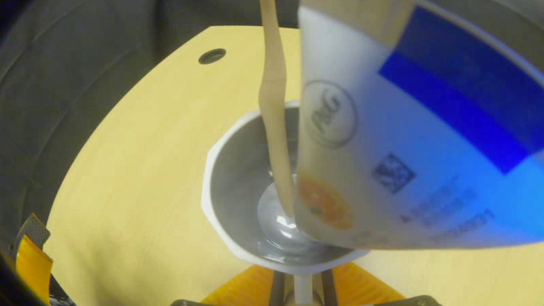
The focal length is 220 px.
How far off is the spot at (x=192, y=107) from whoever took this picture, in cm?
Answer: 29.0 centimeters
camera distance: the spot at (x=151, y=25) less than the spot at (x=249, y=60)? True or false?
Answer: False
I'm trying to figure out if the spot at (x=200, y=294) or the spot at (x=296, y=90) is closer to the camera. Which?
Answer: The spot at (x=200, y=294)
